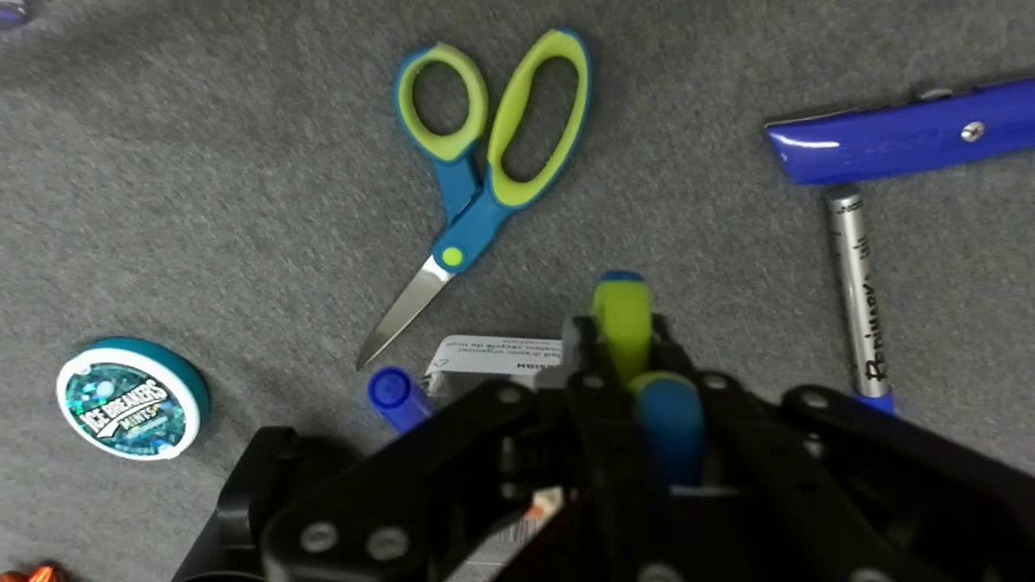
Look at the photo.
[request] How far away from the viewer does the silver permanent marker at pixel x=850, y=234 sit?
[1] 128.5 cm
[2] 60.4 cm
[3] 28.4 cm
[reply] [3]
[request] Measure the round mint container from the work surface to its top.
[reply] 1.9 cm
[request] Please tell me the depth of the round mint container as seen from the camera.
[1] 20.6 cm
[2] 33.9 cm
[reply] [2]
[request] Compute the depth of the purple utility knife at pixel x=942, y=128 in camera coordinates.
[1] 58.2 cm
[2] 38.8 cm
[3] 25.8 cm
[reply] [3]
